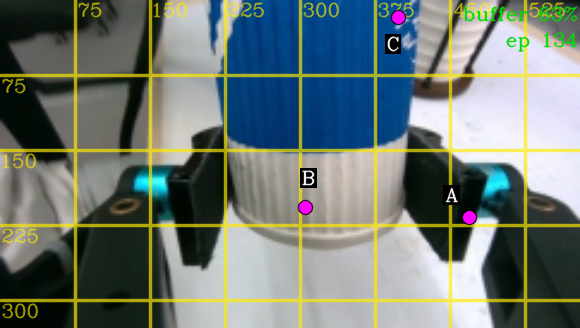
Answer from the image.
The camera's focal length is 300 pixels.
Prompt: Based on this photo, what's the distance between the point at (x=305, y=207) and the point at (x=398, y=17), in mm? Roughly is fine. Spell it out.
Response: Fifty-three millimetres.

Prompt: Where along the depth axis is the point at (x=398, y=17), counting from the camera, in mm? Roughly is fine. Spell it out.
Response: Seventy millimetres.

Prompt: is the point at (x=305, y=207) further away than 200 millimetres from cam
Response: No.

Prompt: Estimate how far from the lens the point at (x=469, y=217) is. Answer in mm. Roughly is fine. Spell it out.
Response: Seventy-eight millimetres.

